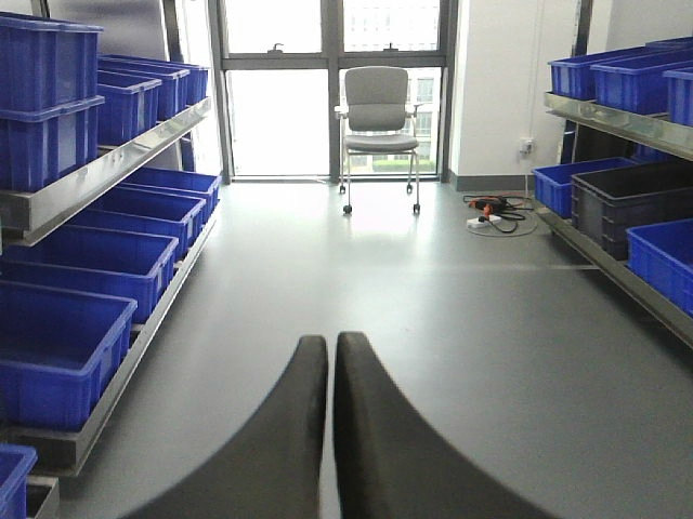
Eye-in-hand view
Of the two, the point at 101,325 and the point at 583,64, which is closest to the camera?
Depth-wise, of the point at 101,325 and the point at 583,64, the nearer is the point at 101,325.
Estimate depth: the point at 501,83. (Unit: m) A rough figure will do.
From the lens, the point at 501,83 is about 3.6 meters away.
I want to know how far the point at 323,412 is from the camera. (Unit: m) A rough figure will do.
As far as I can tell, the point at 323,412 is 0.1 meters from the camera.
Which is further off, the point at 249,288 or the point at 480,384?
Of the point at 249,288 and the point at 480,384, the one sitting further away is the point at 249,288.
What distance is there between the point at 249,288 and the point at 323,412 (m)? A rough figure will do.
A straight line from the point at 249,288 to the point at 323,412 would be 2.3 meters long.
